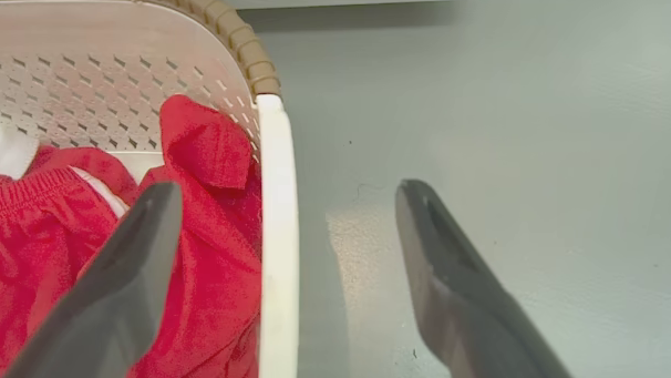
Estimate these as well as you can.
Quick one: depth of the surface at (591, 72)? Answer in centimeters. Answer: 32.6
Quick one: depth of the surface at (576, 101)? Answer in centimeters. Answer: 32.1
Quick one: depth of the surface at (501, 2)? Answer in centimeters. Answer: 34.5
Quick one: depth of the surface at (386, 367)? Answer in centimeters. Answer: 28.4
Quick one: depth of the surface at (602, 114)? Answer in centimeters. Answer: 31.7
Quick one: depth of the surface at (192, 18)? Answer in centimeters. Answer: 19.0
